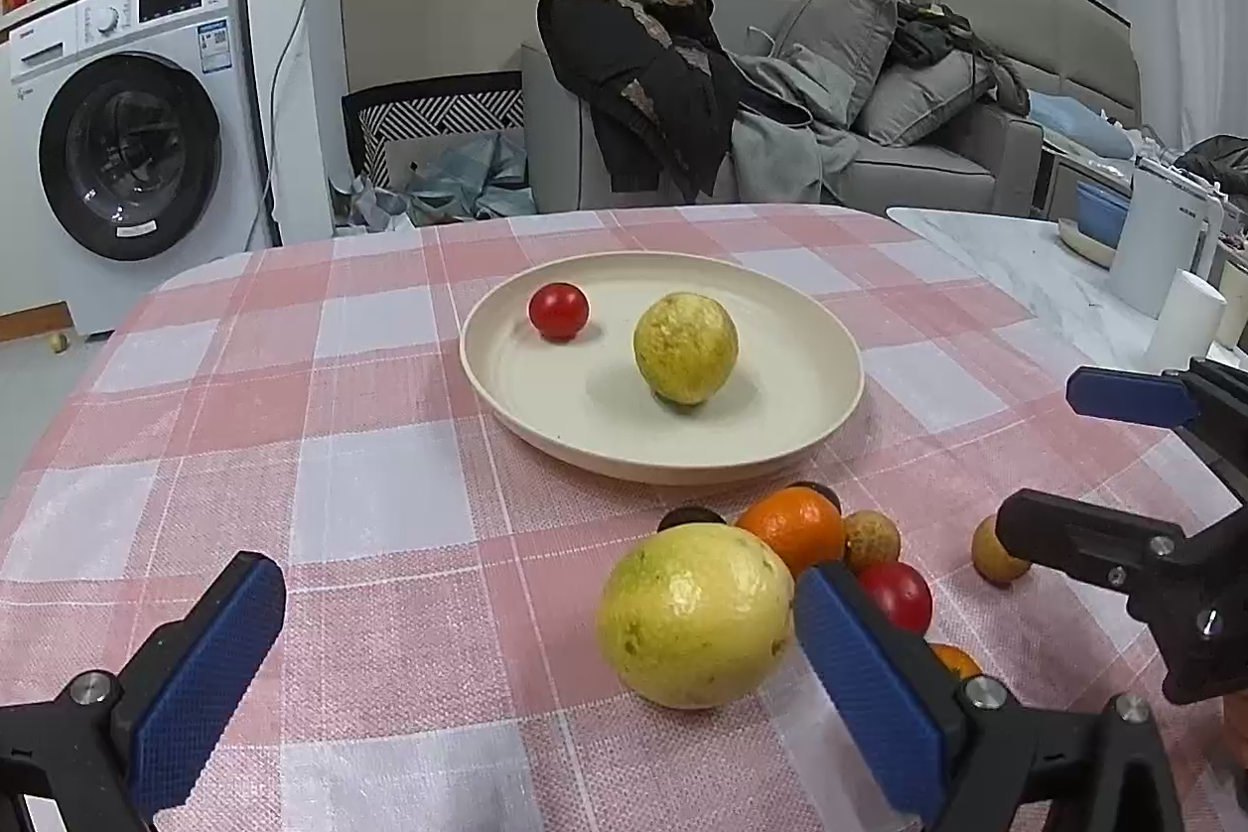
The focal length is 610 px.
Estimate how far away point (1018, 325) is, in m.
0.38
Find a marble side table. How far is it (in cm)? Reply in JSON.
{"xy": [1051, 276], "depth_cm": 75.1}
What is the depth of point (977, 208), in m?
1.42
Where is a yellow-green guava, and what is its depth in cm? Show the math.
Position in the image: (686, 347)
Edge pixels: (659, 299), (713, 394)
Apparent span = sqrt((713 - 659)^2 + (394 - 299)^2) = 109 px
Real span: about 5.6 cm
Distance from the camera = focal length * real span / apparent span = 610 * 5.6 / 109 = 31.3 cm
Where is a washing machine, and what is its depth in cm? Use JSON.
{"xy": [143, 157], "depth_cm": 124.5}
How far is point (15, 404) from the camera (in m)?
1.21
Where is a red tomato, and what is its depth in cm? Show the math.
Position in the image: (557, 311)
Edge pixels: (537, 289), (580, 333)
Apparent span = sqrt((580 - 537)^2 + (333 - 289)^2) = 62 px
Real span: about 3.7 cm
Distance from the camera = focal length * real span / apparent span = 610 * 3.7 / 62 = 36.4 cm
